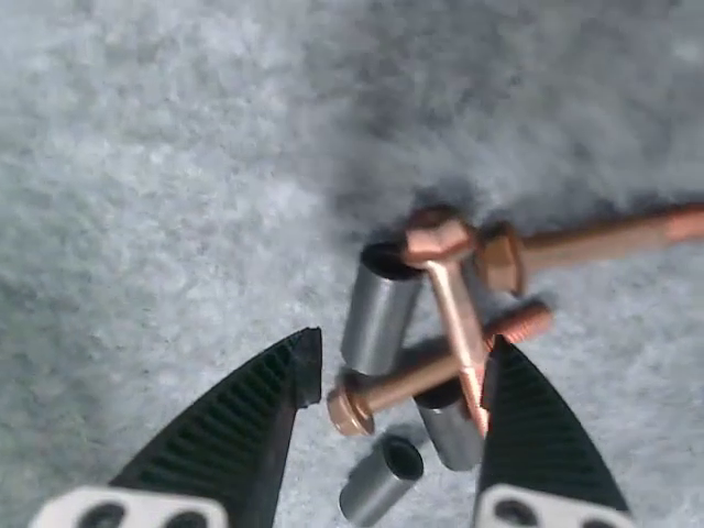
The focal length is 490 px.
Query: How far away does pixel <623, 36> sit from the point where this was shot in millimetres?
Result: The distance from the camera to pixel <623, 36> is 112 mm.
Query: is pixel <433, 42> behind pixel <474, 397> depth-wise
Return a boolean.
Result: False
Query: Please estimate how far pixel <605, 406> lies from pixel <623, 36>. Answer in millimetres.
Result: Taking depth into account, pixel <605, 406> and pixel <623, 36> are 127 mm apart.
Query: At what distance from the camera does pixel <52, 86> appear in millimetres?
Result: Pixel <52, 86> is at a depth of 113 mm.
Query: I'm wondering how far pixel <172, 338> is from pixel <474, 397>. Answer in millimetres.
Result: Between pixel <474, 397> and pixel <172, 338>, the distance is 94 mm.
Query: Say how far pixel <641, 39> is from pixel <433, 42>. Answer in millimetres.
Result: The direct distance between pixel <641, 39> and pixel <433, 42> works out to 47 mm.
